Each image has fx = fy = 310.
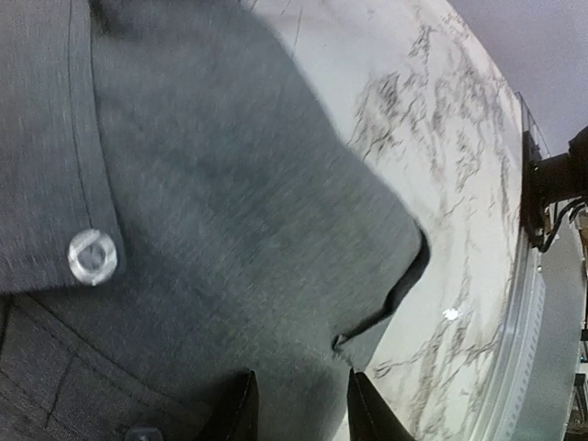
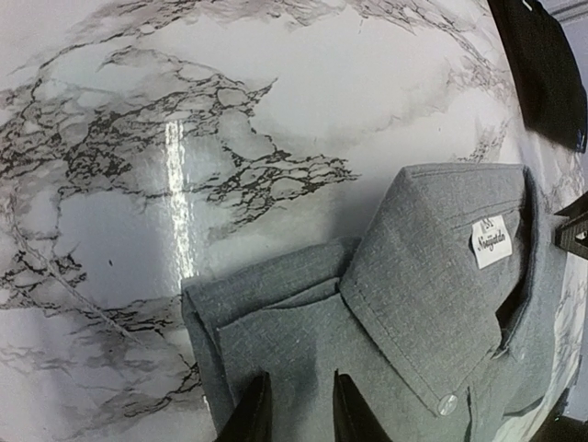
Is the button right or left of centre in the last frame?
right
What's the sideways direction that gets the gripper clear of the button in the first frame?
right
